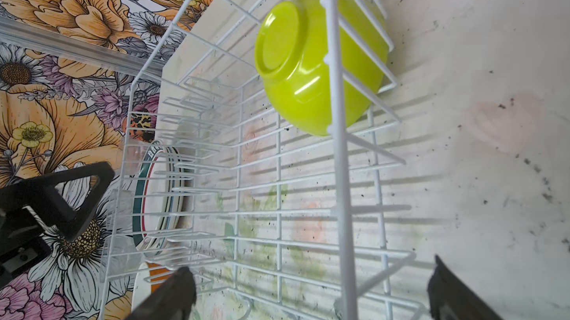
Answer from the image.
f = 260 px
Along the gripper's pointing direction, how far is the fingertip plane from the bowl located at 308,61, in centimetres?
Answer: 11.1
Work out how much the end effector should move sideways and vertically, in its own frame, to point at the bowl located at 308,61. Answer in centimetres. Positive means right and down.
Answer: [0.1, -4.8]
